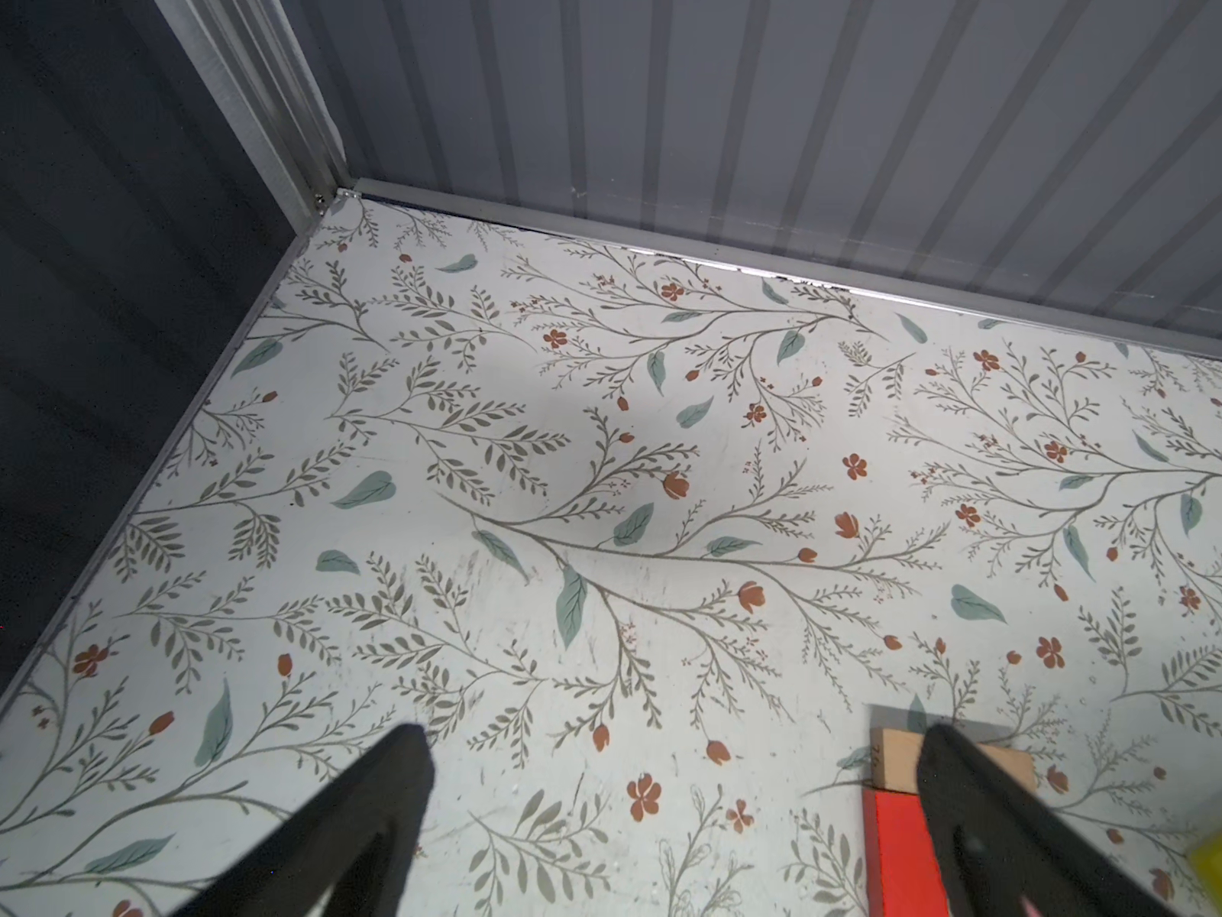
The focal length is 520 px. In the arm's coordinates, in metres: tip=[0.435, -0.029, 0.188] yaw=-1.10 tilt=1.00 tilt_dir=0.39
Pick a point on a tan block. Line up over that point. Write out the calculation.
Tan block: pixel (893, 746)
Spot straight below the gripper: (627, 766)
Gap right in the picture ≈ 0.127 m
Gap up in the picture ≈ 0.006 m
Picture right, in the arm's axes = (cos(yaw), sin(yaw)) = (cos(-1.10), sin(-1.10)) = (0.454, -0.891)
Picture up, in the arm's axes = (-sin(yaw), cos(yaw)) = (0.891, 0.454)
Move = gap right × picture right + gap up × picture up = 0.127 × (0.454, -0.891) + 0.006 × (0.891, 0.454) = (0.063, -0.110) m
New position = tip + move = (0.435, -0.029) + (0.063, -0.110) = (0.498, -0.139) m
Distance to move = √(0.063² + (-0.110)²) = 0.127 m
Lined up before the move (within 0.02 m)? 0.127 ≥ 0.02, so no
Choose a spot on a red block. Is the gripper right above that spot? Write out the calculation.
Red block: pixel (893, 838)
Spot straight below the gripper: (627, 766)
Gap right in the picture ≈ 0.118 m
Gap up in the picture ≈ -0.028 m
Picture right, in the arm's axes = (cos(yaw), sin(yaw)) = (cos(-1.10), sin(-1.10)) = (0.454, -0.891)
Picture up, in the arm's axes = (-sin(yaw), cos(yaw)) = (0.891, 0.454)
Move = gap right × picture right + gap up × picture up = 0.118 × (0.454, -0.891) + (-0.028) × (0.891, 0.454) = (0.029, -0.118) m
New position = tip + move = (0.435, -0.029) + (0.029, -0.118) = (0.464, -0.147) m
Distance to move = √(0.029² + (-0.118)²) = 0.122 m
Lined up (within 0.02 m)? 0.122 ≥ 0.02, so no
